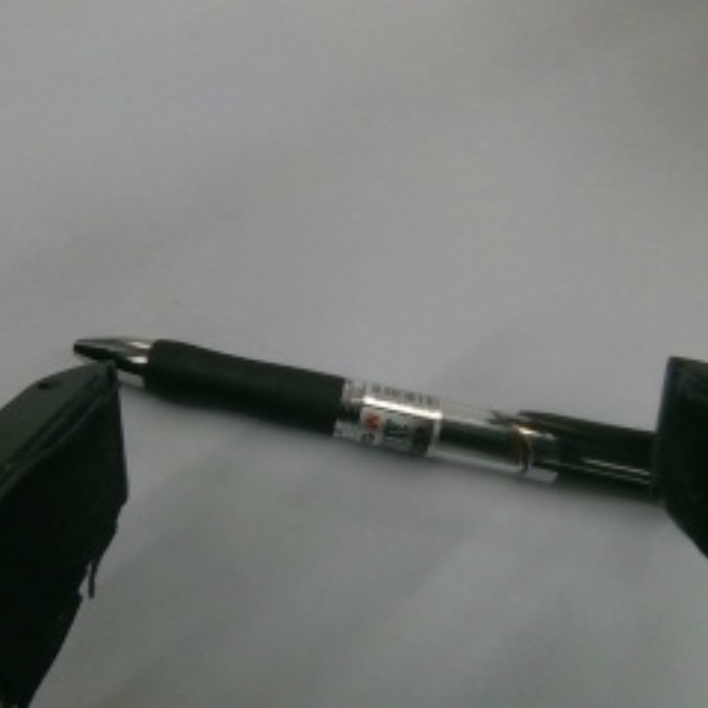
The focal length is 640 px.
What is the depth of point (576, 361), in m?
0.141
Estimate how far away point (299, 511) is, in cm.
12.1
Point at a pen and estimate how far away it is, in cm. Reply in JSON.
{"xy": [535, 446], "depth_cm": 12.3}
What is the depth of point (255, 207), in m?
0.154
